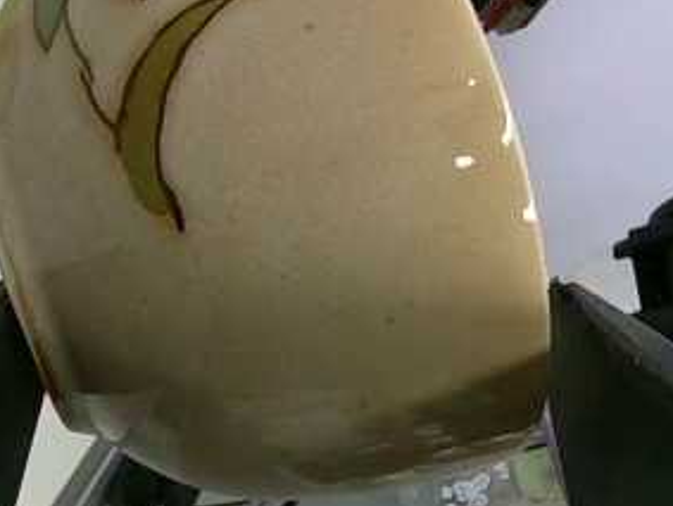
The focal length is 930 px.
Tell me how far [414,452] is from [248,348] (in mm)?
26

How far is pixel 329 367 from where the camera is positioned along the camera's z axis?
0.114 m

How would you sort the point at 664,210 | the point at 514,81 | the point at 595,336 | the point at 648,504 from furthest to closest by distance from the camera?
the point at 514,81 > the point at 664,210 > the point at 595,336 > the point at 648,504

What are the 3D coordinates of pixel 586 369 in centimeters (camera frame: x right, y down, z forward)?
(3.3, 1.5, 12.5)

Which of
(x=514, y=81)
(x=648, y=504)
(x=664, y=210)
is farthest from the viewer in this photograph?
(x=514, y=81)

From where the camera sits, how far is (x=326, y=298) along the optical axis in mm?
110

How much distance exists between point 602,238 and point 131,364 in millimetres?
780

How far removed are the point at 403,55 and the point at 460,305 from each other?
3.0cm

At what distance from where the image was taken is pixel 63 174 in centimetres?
11.7

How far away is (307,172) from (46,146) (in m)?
0.036

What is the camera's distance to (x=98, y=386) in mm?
127

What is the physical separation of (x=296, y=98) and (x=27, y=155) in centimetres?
3.8

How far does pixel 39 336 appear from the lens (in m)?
0.129

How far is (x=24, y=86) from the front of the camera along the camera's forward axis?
119mm

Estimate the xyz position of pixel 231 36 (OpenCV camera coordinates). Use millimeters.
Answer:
(-12, -25, 108)

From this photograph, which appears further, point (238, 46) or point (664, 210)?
point (664, 210)

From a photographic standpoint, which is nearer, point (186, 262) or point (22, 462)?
point (186, 262)

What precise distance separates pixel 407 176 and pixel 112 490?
525 mm

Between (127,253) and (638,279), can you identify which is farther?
(638,279)

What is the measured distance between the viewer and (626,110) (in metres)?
0.783

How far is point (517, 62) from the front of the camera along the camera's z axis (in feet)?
2.556

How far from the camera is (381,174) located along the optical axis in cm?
10.6

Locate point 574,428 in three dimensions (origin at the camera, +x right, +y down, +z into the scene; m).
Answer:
(0.033, 0.024, 0.131)
